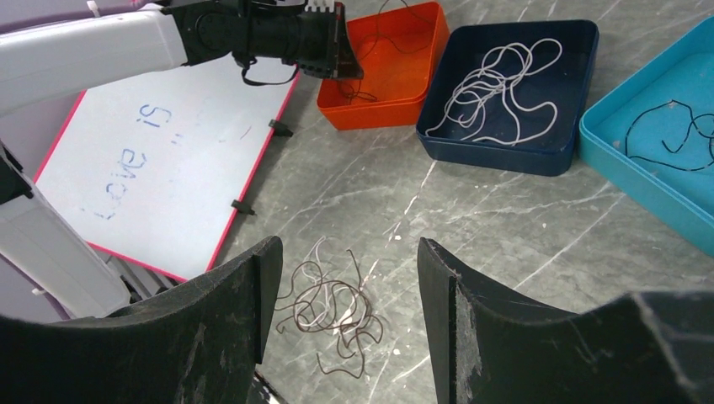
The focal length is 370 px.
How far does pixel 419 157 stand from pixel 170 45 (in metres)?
0.332

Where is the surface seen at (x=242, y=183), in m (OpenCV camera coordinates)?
(-0.204, -0.029, 0.614)

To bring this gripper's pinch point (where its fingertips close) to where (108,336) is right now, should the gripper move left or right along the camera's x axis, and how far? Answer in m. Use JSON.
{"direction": "left", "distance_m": 0.028}

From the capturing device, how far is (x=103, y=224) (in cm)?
57.2

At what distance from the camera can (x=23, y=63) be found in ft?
0.972

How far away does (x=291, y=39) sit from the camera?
18.02 inches

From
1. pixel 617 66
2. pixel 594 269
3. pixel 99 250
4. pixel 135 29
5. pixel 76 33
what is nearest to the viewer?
pixel 76 33

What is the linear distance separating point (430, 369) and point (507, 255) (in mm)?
156

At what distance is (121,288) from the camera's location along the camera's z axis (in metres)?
0.448

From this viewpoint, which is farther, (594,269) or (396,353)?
(396,353)

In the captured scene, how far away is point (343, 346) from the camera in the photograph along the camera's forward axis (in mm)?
463

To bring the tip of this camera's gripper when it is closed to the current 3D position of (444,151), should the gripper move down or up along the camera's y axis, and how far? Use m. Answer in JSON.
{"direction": "up", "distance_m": 0.082}

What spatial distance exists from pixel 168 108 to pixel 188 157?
3.52 inches

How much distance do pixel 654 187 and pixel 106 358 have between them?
16.90 inches

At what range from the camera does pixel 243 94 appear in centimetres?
62.7

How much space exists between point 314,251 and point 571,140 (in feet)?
1.176

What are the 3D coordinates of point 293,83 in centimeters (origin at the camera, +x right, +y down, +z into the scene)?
(-12.4, -20.6, 64.5)

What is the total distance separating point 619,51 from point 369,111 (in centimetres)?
33.1

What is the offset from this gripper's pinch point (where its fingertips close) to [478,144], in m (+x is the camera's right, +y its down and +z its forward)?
(0.141, -0.085, 0.281)

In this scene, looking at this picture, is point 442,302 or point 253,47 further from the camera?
point 253,47

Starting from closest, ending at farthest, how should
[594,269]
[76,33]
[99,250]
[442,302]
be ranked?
[442,302], [76,33], [594,269], [99,250]

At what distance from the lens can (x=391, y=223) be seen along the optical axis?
501 mm

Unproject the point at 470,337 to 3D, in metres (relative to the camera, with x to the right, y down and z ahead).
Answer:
(0.023, 0.029, 0.077)

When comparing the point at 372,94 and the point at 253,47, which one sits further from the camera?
the point at 372,94

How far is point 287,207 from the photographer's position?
1.947 feet

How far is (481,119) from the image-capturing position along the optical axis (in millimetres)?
500

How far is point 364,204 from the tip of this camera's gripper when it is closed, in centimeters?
38.2
